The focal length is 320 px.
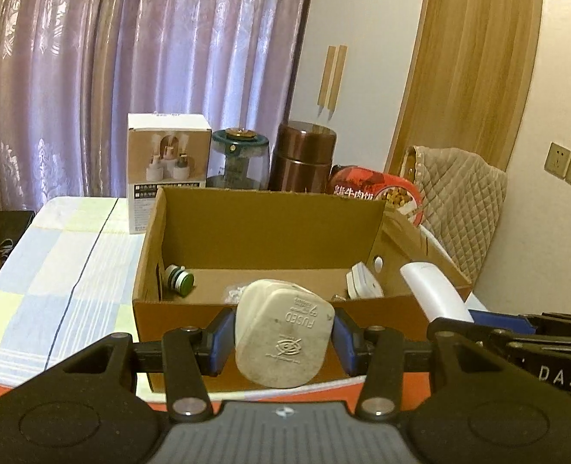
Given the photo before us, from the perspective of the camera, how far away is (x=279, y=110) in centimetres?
137.9

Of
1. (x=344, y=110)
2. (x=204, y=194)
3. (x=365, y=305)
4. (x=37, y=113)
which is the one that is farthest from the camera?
(x=37, y=113)

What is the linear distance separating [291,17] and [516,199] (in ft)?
3.732

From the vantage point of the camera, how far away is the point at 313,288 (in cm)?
46.5

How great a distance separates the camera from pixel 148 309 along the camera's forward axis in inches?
8.40

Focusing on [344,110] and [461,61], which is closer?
[461,61]

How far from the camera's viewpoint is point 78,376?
0.060 meters

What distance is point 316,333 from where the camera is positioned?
137mm

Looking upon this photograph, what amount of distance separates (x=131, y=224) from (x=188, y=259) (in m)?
0.139

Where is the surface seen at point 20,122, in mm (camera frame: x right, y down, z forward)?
(-1203, -503, 1022)

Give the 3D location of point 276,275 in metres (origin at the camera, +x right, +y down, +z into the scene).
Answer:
(-0.013, 0.065, 0.477)

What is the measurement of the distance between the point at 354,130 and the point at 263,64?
2.234 feet

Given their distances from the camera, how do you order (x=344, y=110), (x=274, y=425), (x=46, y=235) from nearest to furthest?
1. (x=274, y=425)
2. (x=46, y=235)
3. (x=344, y=110)

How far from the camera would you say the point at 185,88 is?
4.009ft

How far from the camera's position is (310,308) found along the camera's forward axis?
13.7cm

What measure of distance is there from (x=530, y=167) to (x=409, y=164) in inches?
18.89

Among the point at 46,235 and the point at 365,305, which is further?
the point at 46,235

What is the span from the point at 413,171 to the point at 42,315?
756 millimetres

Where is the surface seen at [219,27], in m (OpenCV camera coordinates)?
(-0.276, -0.855, 1.130)

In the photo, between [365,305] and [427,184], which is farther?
[427,184]

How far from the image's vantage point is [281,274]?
0.482m

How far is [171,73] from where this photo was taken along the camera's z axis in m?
1.191

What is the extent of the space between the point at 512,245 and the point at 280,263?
82.2 cm
